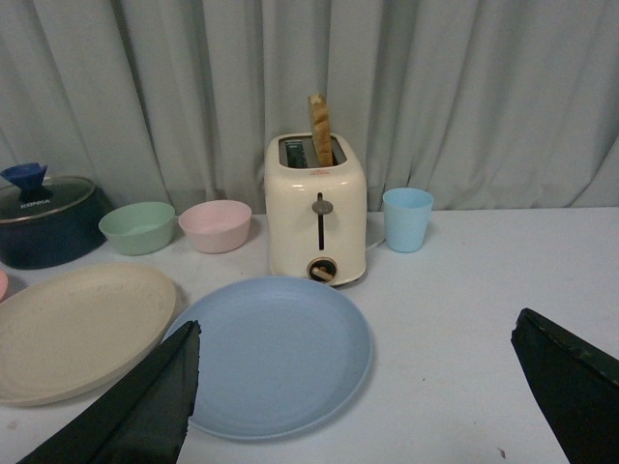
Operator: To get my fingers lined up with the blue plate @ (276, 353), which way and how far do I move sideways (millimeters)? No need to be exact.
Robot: 46 to the left
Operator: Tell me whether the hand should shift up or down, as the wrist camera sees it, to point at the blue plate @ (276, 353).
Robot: down
